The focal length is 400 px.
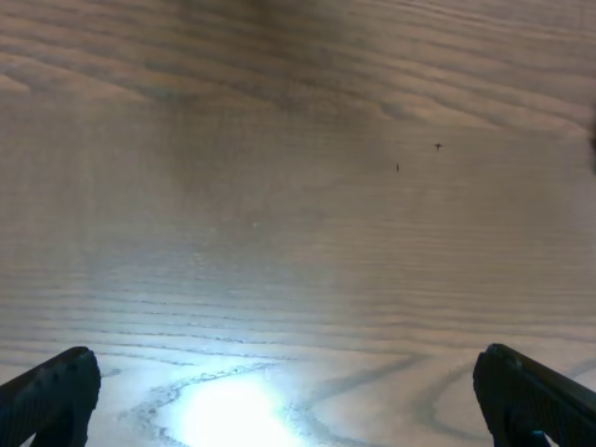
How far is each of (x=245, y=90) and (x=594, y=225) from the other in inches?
12.25

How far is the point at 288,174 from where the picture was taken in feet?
0.951

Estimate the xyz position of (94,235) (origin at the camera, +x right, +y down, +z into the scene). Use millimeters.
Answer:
(-134, 8, 262)

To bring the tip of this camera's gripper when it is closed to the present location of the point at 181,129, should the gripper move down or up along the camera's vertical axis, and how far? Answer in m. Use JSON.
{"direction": "up", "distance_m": 0.098}

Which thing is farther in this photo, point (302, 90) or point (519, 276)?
point (519, 276)

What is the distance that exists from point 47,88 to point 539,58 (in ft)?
1.222

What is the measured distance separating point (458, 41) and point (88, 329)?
344 mm

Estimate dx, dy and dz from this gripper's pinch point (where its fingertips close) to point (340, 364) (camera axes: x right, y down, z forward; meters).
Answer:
(0.035, 0.070, 0.203)

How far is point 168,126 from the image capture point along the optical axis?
0.272 meters

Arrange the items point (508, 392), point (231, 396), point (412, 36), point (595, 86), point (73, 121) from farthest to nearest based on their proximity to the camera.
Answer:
point (595, 86) > point (412, 36) > point (231, 396) > point (73, 121) > point (508, 392)

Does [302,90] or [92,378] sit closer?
[92,378]

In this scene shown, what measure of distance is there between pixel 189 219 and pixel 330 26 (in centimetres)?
17.4

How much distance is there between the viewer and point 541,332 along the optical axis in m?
0.335

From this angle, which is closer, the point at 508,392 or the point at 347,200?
the point at 508,392

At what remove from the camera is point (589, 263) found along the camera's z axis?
1.132 ft

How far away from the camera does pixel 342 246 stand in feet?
0.979

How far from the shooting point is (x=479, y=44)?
0.322m

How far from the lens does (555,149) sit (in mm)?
338

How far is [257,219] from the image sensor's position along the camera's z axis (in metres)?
0.285

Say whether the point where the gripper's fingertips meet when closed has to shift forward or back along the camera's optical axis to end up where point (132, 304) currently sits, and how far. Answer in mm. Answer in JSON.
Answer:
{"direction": "forward", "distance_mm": 172}

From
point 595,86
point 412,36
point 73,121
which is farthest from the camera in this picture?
point 595,86

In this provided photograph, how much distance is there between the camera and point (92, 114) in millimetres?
261

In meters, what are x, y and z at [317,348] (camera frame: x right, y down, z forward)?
(0.014, 0.091, 0.294)

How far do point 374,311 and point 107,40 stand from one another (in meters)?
0.265

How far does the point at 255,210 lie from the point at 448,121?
167mm

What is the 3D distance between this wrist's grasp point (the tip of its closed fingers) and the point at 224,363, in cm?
20.1

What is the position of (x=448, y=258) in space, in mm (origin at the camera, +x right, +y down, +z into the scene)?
(117, 28, 317)
